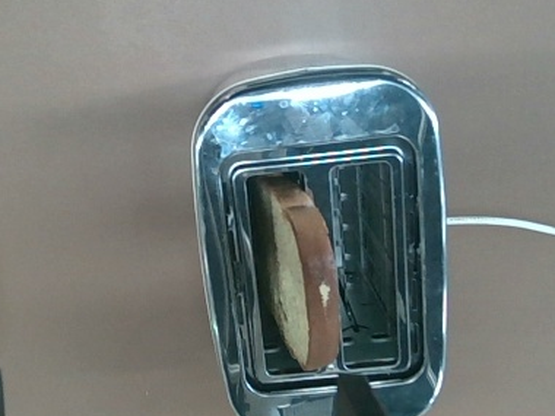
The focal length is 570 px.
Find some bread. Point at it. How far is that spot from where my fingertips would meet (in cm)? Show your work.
Where the fingertips would meet: pixel (176, 386), depth ~ 16.4 cm
Bread: pixel (295, 269), depth ~ 31.7 cm
Forward = object depth - fingertip depth = 31.7 - 16.4 = 15.3 cm
Right of the fingertips ~ 5.7 cm
Down from the fingertips ~ -1.0 cm
Distance = sqrt(forward**2 + right**2 + down**2) = sqrt(15.3**2 + 5.7**2 + (-1.0)**2) = 16.4 cm
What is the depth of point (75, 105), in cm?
52.4
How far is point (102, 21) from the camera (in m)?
0.505
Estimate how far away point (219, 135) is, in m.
0.341
